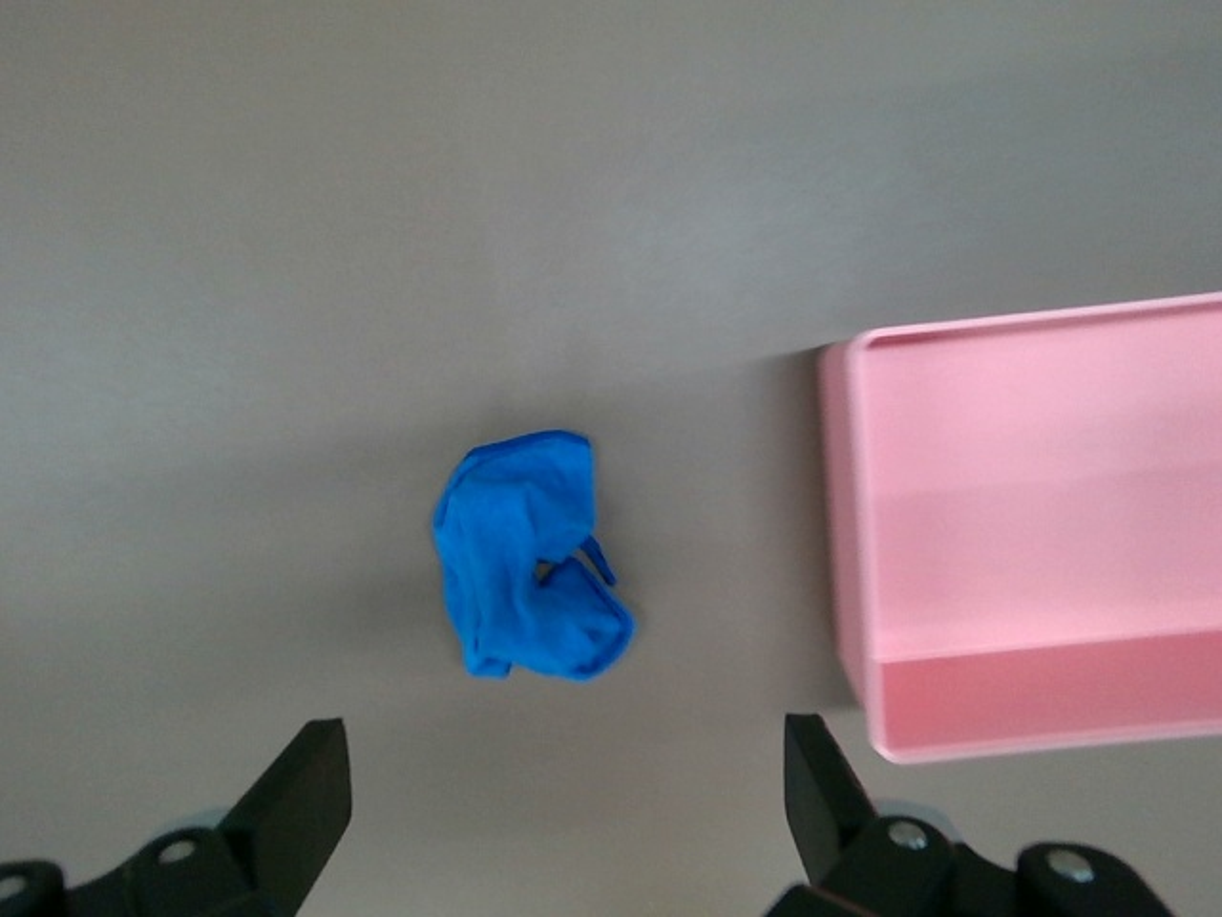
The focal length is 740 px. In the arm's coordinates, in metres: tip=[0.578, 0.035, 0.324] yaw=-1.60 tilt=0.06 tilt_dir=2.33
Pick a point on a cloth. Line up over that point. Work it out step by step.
Cloth: pixel (527, 606)
Going straight down, the gripper lands at: (614, 475)
Gap right in the image ≈ -0.051 m
Gap up in the image ≈ -0.072 m
Image right, in the arm's axes = (cos(yaw), sin(yaw)) = (cos(-1.60), sin(-1.60)) = (-0.029, -1.000)
Image up, in the arm's axes = (-sin(yaw), cos(yaw)) = (1.000, -0.029)
Move = gap right × image right + gap up × image up = -0.051 × (-0.029, -1.000) + (-0.072) × (1.000, -0.029) = (-0.071, 0.053) m
Target = tip + move = (0.578, 0.035) + (-0.071, 0.053) = (0.507, 0.088) m
Length of the move = √((-0.071)² + 0.053²) = 0.089 m
Lined up before the move (within 0.02 m)? 0.089 ≥ 0.02, so no
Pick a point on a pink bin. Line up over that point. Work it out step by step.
Pink bin: pixel (1024, 463)
Going straight down, the gripper lands at: (614, 475)
Gap right in the image ≈ 0.266 m
Gap up in the image ≈ 0.008 m
Image right, in the arm's axes = (cos(yaw), sin(yaw)) = (cos(-1.60), sin(-1.60)) = (-0.029, -1.000)
Image up, in the arm's axes = (-sin(yaw), cos(yaw)) = (1.000, -0.029)
Move = gap right × image right + gap up × image up = 0.266 × (-0.029, -1.000) + 0.008 × (1.000, -0.029) = (0.000, -0.266) m
Target = tip + move = (0.578, 0.035) + (0.000, -0.266) = (0.578, -0.231) m
Length of the move = √(0.000² + (-0.266)²) = 0.266 m
Lined up before the move (within 0.02 m)? 0.266 ≥ 0.02, so no
